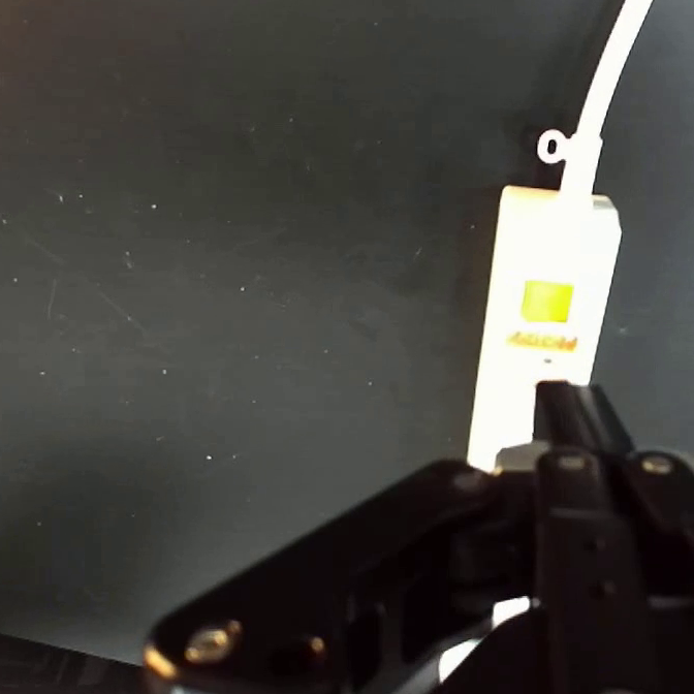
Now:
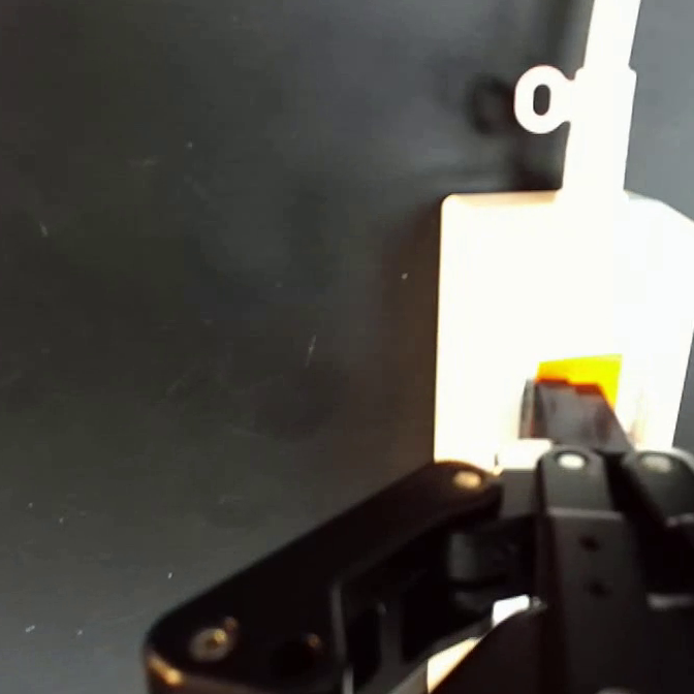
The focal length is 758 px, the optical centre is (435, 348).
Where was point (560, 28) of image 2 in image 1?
[578, 111]
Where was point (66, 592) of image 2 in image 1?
[274, 340]
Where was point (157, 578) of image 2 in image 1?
[317, 348]
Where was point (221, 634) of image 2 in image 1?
on the gripper
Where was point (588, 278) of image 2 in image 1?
[556, 246]
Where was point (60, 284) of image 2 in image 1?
[307, 188]
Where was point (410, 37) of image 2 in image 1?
[495, 103]
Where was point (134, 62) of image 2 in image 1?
[362, 94]
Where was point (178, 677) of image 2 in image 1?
on the gripper
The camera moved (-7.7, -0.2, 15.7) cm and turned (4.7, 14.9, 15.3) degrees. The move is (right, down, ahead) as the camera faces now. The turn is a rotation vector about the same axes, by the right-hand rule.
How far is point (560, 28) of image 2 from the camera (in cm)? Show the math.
Same point in image 1: (578, 111)
Lens distortion: small
With the camera's turn undone = (578, 111) rotated by (-4.7, -14.9, -15.3) degrees = (323, 176)
Shift in x = 323 - 560 = -237 px
Pixels from centre = 323 - 435 = -112 px
Depth = (focal length * move right - pixels from centre * move ahead) / shift = (758 * (-7.7) - (-112) * 15.7) / (-237) = (-5836.6 - (-1758.4)) / (-237) = -4078.2 / (-237) = 17.2 cm
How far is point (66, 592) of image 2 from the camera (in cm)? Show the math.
Same point in image 1: (274, 340)
Lens distortion: small
With the camera's turn undone = (274, 340) rotated by (-4.7, -14.9, -15.3) degrees = (64, 479)
Shift in y = 479 - 592 = -113 px
Pixels from centre = 479 - 348 = 131 px
Depth = (focal length * move down - pixels from centre * move ahead) / shift = (758 * (-0.2) - 131 * 15.7) / (-113) = (-151.6 - 2056.7) / (-113) = -2208.3 / (-113) = 19.5 cm
